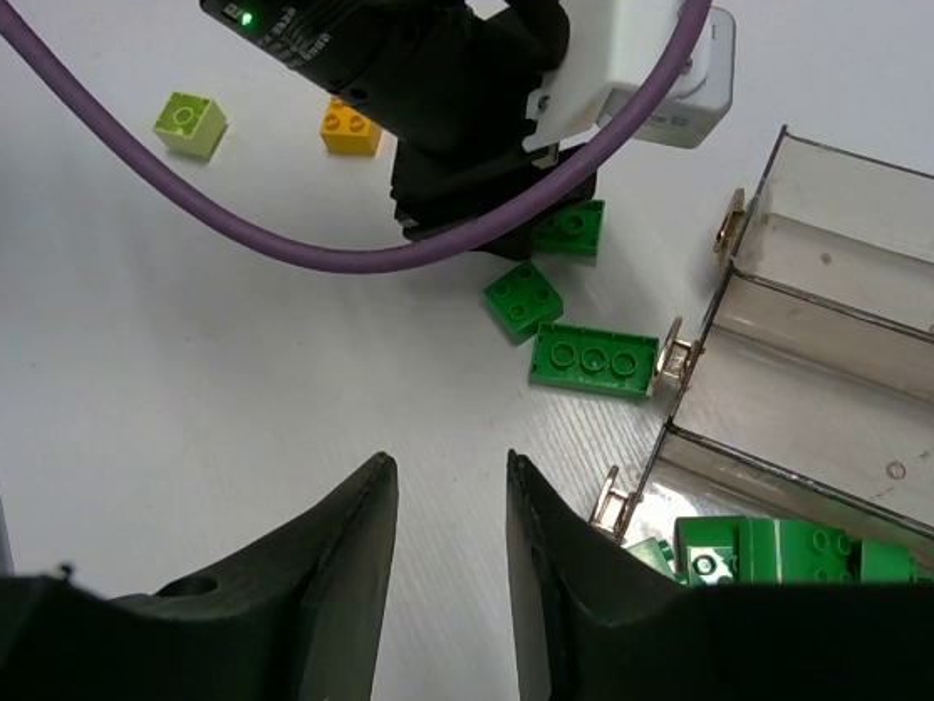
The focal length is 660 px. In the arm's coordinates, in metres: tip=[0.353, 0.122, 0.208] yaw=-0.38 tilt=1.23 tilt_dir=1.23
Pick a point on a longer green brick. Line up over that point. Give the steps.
Longer green brick: at (575, 358)
Going straight down, the gripper lands at: (508, 556)
Gap right in the image ≈ 0.037 m
Gap up in the image ≈ 0.102 m
Image right, in the arm's axes = (cos(yaw), sin(yaw)) = (cos(-0.38), sin(-0.38)) = (0.929, -0.371)
Image up, in the arm's axes = (-sin(yaw), cos(yaw)) = (0.371, 0.929)
Move = gap right * image right + gap up * image up = 0.037 * (0.929, -0.371) + 0.102 * (0.371, 0.929) = (0.072, 0.081) m
New position = tip + move = (0.353, 0.122) + (0.072, 0.081) = (0.425, 0.203) m
Distance to move = sqrt(0.072^2 + 0.081^2) = 0.108 m
Lined up to begin with (within 0.02 m)? 0.108 >= 0.02, so no
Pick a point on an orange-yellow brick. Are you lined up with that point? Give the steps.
Orange-yellow brick: at (349, 135)
Going straight down, the gripper lands at: (508, 556)
Gap right in the image ≈ -0.094 m
Gap up in the image ≈ 0.249 m
Image right, in the arm's axes = (cos(yaw), sin(yaw)) = (cos(-0.38), sin(-0.38)) = (0.929, -0.371)
Image up, in the arm's axes = (-sin(yaw), cos(yaw)) = (0.371, 0.929)
Move = gap right * image right + gap up * image up = -0.094 * (0.929, -0.371) + 0.249 * (0.371, 0.929) = (0.005, 0.266) m
New position = tip + move = (0.353, 0.122) + (0.005, 0.266) = (0.358, 0.388) m
Distance to move = sqrt(0.005^2 + 0.266^2) = 0.266 m
Lined up (within 0.02 m)? 0.266 >= 0.02, so no
